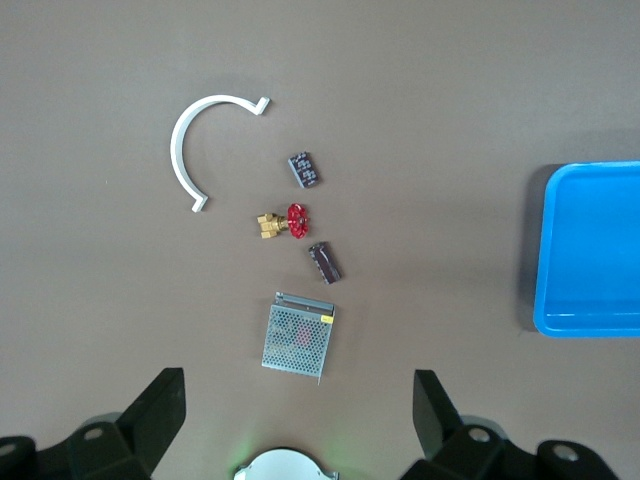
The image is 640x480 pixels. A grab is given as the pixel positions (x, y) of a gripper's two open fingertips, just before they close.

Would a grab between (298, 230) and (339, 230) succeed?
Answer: No

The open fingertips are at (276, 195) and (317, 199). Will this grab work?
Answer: No

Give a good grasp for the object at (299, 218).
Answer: [[280, 218], [317, 221]]

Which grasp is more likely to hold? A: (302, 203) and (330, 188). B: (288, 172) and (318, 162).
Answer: B

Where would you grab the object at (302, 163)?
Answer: [[290, 176], [319, 162]]

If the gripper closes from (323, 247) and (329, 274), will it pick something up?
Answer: No

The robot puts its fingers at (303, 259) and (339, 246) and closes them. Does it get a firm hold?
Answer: Yes

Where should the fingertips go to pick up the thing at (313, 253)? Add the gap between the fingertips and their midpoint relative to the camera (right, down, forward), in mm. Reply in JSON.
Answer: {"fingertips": [[313, 267], [338, 255]], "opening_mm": 45, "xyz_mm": [5, 27, 611]}

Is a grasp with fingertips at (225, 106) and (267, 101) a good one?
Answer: No

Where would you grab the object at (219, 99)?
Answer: [[175, 116], [192, 128]]

